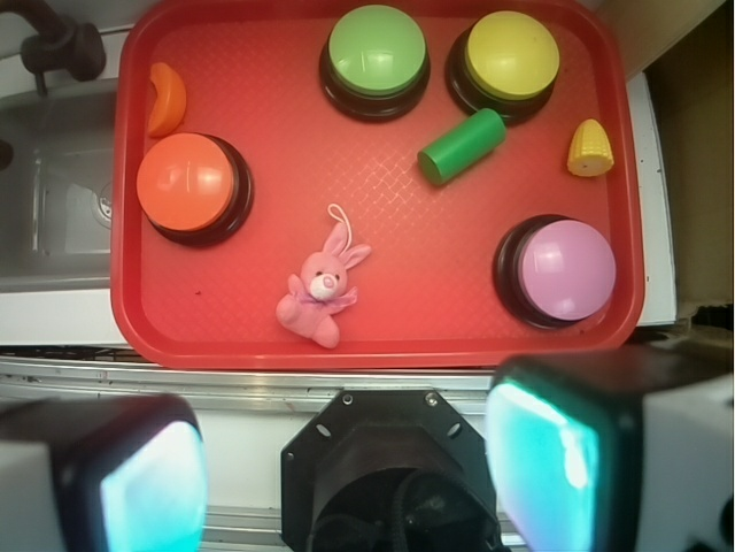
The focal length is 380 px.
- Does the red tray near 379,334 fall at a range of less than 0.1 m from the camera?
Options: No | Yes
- No
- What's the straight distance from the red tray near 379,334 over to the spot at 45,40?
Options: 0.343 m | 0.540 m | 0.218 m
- 0.343 m
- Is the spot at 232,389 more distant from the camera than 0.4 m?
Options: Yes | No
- No
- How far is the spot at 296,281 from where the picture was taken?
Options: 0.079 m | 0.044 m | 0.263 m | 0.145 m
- 0.263 m
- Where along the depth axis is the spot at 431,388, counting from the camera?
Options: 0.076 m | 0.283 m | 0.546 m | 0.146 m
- 0.283 m
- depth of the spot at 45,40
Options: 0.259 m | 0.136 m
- 0.259 m
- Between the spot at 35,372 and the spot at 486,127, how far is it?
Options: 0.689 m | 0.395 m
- 0.395 m
